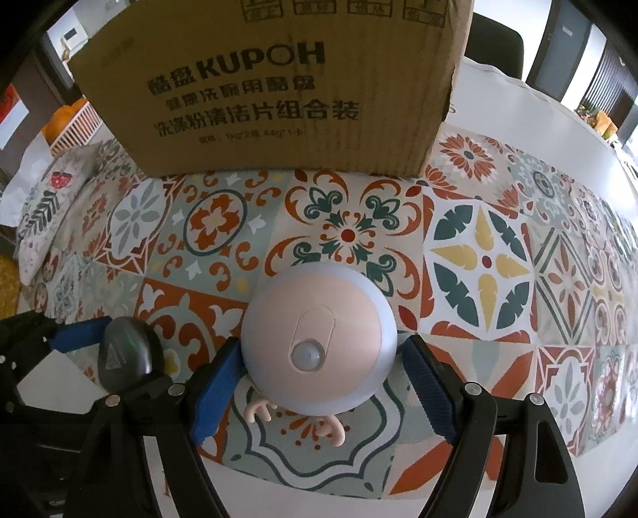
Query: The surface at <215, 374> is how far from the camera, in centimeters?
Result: 8.3
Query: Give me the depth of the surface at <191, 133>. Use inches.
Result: 4.9
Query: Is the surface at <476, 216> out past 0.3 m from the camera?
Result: no
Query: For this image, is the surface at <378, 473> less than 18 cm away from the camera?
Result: yes
